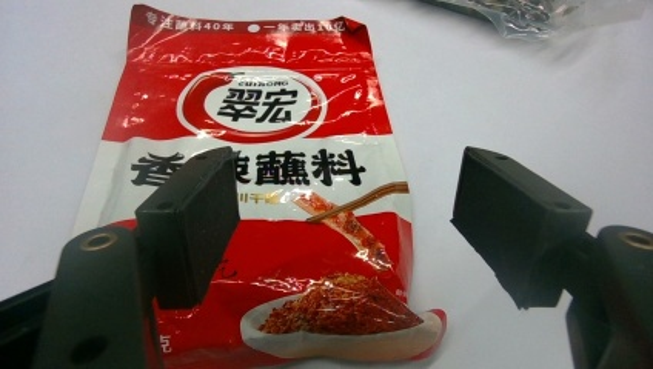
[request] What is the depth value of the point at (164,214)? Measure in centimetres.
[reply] 6.9 cm or so.
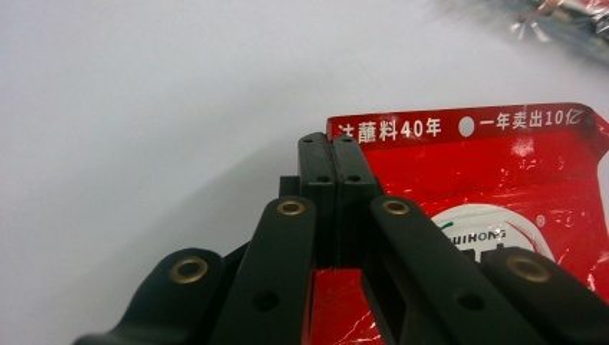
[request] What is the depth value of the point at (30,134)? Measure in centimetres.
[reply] 14.2 cm or so.
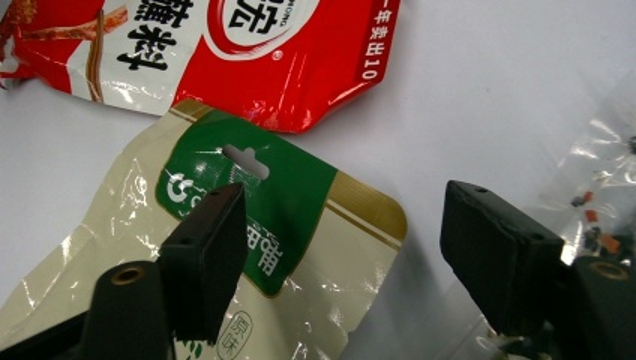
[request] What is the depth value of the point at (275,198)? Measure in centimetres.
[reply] 11.1 cm or so.
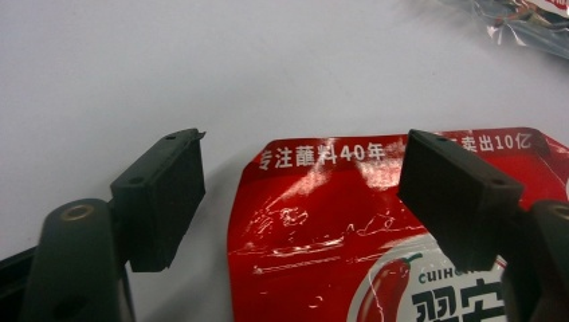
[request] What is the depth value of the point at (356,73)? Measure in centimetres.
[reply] 14.9 cm or so.
